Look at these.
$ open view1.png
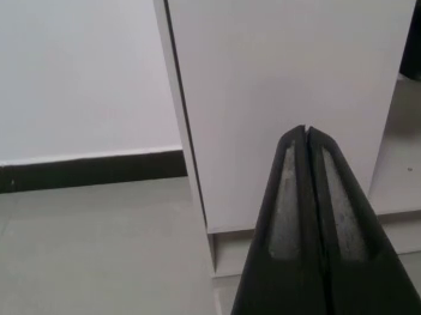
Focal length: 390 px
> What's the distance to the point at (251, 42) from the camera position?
433 mm
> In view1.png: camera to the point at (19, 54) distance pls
793 mm
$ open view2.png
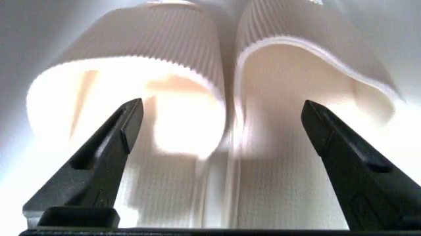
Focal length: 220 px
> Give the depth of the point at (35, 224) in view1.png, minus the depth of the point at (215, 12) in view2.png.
693 mm
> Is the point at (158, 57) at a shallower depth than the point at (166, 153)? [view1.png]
yes
